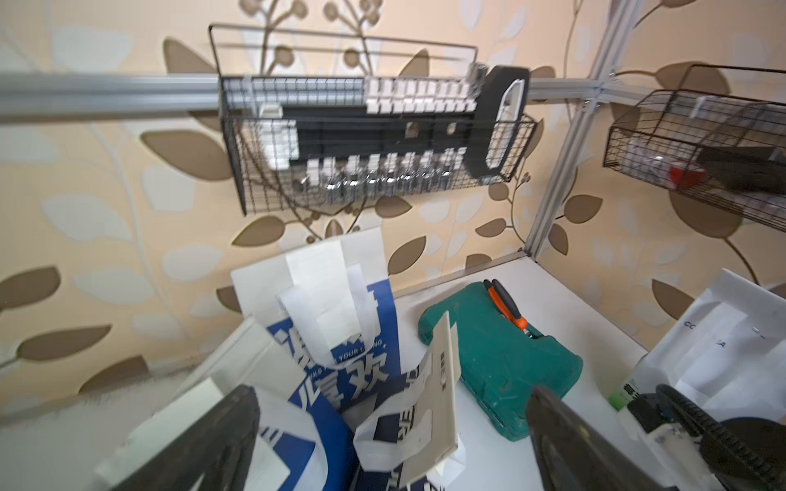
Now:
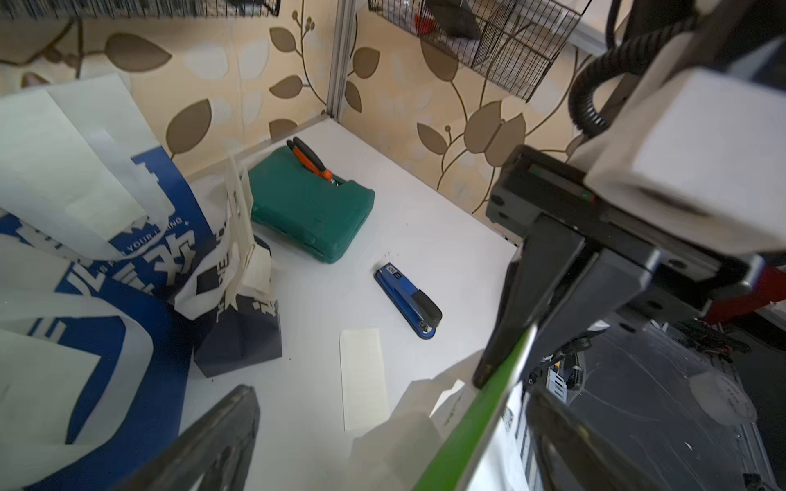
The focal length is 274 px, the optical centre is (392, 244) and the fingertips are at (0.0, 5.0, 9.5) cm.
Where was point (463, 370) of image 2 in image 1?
out of view
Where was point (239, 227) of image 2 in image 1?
[440, 397]
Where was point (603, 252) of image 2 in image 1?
out of view
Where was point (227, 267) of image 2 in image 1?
[411, 427]
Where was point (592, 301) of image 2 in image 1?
out of view
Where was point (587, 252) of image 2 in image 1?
out of view
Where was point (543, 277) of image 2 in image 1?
out of view
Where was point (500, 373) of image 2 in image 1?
out of view
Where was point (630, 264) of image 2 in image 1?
out of view
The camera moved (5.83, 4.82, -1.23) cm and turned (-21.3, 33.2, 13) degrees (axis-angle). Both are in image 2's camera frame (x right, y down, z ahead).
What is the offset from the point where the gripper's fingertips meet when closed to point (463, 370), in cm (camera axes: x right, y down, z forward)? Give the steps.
Match in image 1: out of view, so can't triangulate
Depth ≈ 15.2 cm
Right of the camera ≈ 4.0 cm
Down from the camera ≈ 6.5 cm
Offset = (right, down, depth) − fingertips = (4.0, 6.5, 15.2) − (0.0, 5.0, 9.5) = (4.0, 1.5, 5.7) cm
Between the fingers? no
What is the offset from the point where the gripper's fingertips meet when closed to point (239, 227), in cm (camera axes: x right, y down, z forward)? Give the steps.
Match in image 1: (440, 397)
Lens distortion: small, but non-square pixels can throw off triangulation
Depth ≈ 26.5 cm
Right of the camera = (x − centre x) × depth / focal length = (239 − 392) × 26.5 / 274 = -14.8 cm
Down from the camera = (y − centre y) × depth / focal length = (227 − 244) × 26.5 / 274 = -1.6 cm
Offset = (right, down, depth) − fingertips = (-14.8, -1.6, 26.5) − (0.0, 5.0, 9.5) = (-14.8, -6.6, 17.0) cm
Between the fingers? no
